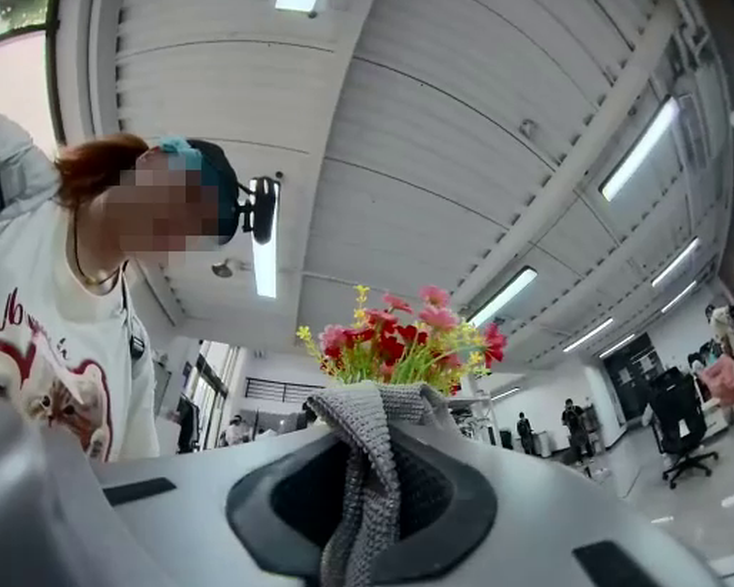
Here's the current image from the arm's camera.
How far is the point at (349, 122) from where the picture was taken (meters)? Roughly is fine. 1.4 m.
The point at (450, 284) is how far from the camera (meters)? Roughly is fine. 2.7 m.
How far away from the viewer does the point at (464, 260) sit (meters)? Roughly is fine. 2.4 m.
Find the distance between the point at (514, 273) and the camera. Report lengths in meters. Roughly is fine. 2.6 m.
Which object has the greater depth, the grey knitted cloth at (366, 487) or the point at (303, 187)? The point at (303, 187).
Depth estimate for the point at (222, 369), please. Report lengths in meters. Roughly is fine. 6.1 m.
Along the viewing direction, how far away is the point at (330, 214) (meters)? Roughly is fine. 2.0 m.
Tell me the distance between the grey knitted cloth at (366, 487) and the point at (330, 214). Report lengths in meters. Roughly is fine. 2.1 m.
